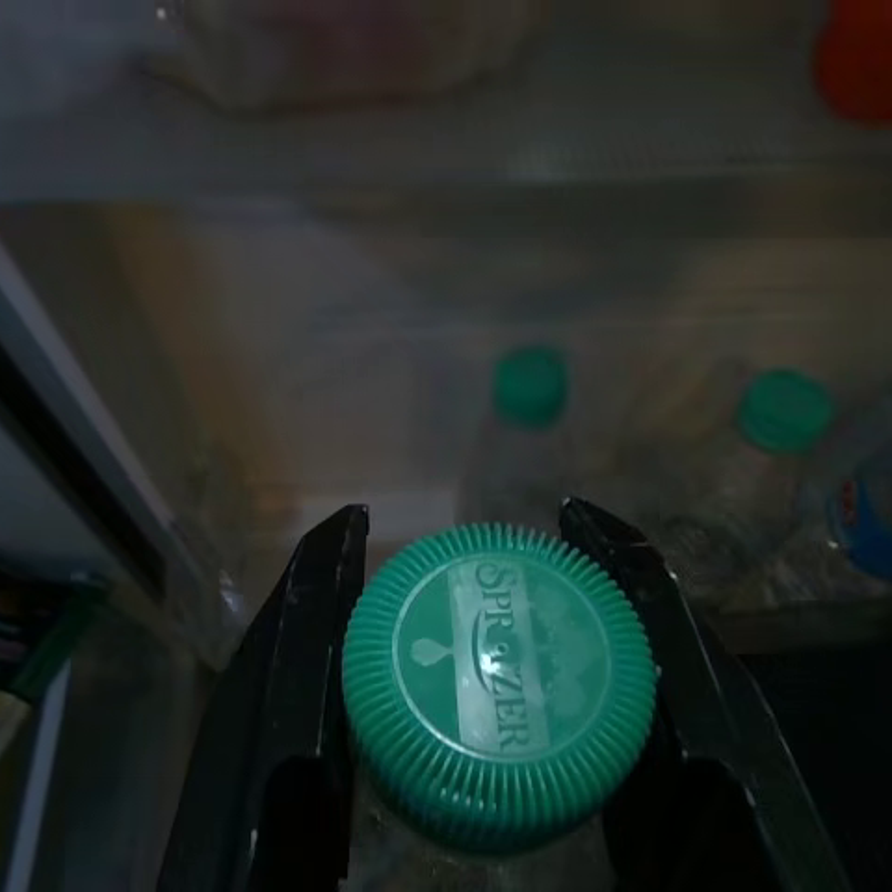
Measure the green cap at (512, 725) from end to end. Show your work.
True size: about 3.0 cm
Endpoints: (447, 530), (550, 839)
Size in the image = sqrt((550 - 447)^2 + (839 - 530)^2) = 326 px
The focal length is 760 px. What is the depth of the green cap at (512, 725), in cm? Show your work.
Depth = focal length * true size / size in the image = 760 * 3.0 / 326 = 7.0 cm
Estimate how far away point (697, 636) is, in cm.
7.8
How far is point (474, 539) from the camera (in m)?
0.077
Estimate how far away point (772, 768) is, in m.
0.066
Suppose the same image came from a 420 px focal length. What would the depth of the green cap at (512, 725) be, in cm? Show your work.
Depth = focal length * true size / size in the image = 420 * 3.0 / 326 = 3.9 cm
